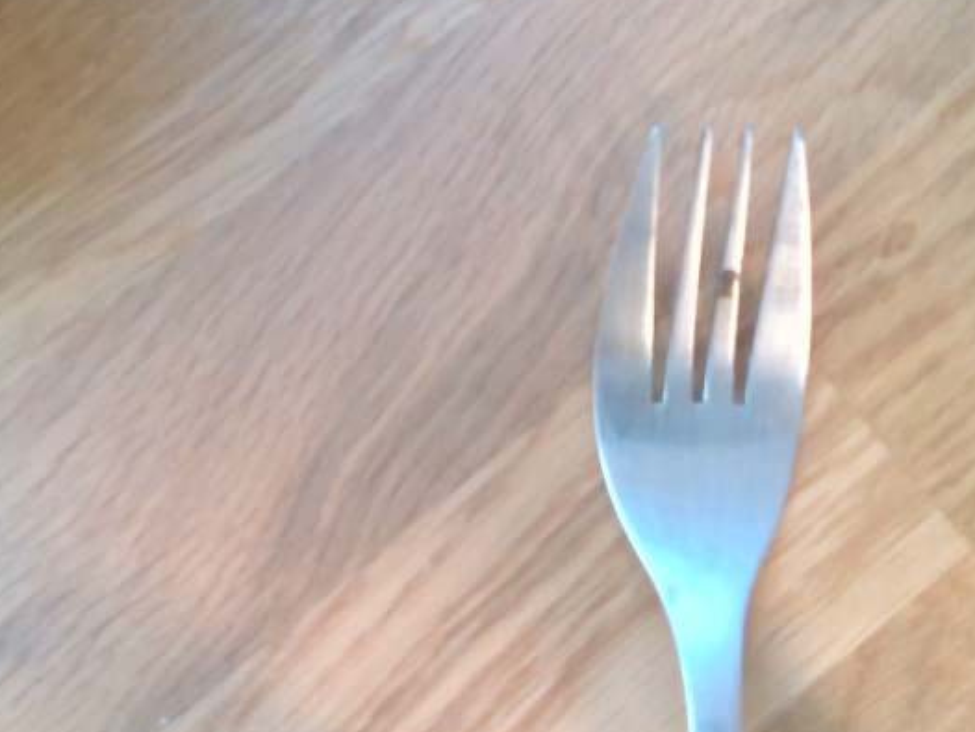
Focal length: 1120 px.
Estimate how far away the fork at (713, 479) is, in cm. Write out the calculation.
True size ~ 2.5 cm
Edge pixels: (602, 472), (789, 484)
Apparent size = sqrt((789 - 602)**2 + (484 - 472)**2) = 187 px
Depth = focal length * true size / apparent size = 1120 * 2.5 / 187 = 15.0 cm
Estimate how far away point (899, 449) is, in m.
0.152
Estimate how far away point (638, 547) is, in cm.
14.6
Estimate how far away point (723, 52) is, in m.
0.159
